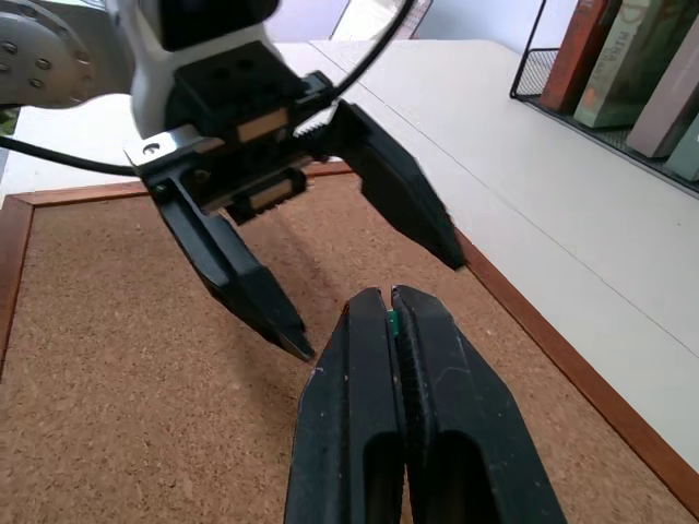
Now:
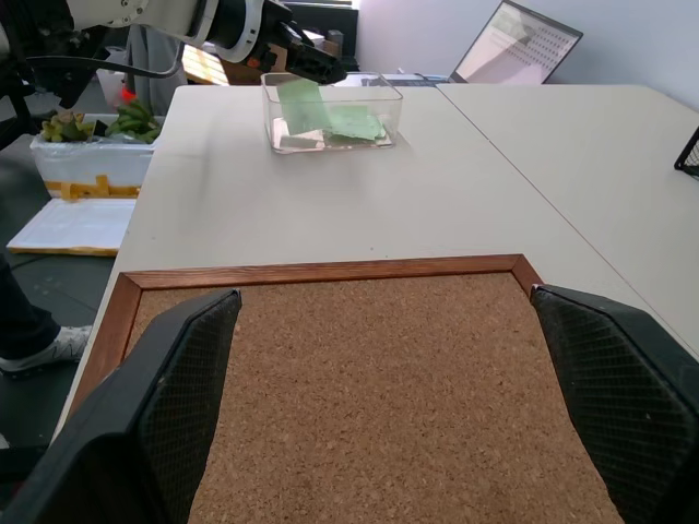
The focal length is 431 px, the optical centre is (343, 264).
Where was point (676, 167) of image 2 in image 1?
[511, 96]
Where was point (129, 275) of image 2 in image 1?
[17, 196]
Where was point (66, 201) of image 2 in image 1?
out of view
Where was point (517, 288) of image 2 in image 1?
hidden
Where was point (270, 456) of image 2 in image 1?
[180, 309]
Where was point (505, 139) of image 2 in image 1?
[372, 79]
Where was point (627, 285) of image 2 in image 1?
[471, 175]
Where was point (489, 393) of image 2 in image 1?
[364, 250]
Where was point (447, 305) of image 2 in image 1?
[326, 196]
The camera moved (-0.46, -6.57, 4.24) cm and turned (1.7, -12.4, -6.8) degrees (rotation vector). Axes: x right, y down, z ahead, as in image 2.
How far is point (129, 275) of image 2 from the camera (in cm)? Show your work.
In image 1: (17, 196)
Lens distortion: small
Without the rotation = (17, 196) rotated by (-1.7, 12.4, 6.8) degrees = (154, 188)
Parallax in y = 188 − 275 = -87 px
Pixels from centre = 188 − 264 = -76 px
Depth = (focal length × move down − pixels from centre × move ahead) ÷ parallax = (431 × (-6.57) − (-76) × 4.24) ÷ (-87) = (-2831.67 − (-322.24)) ÷ (-87) = -2509.43 ÷ (-87) = 28.8 cm
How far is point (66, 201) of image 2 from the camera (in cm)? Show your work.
In image 1: out of view, so can't triangulate
Estimated depth ≈ 151.8 cm
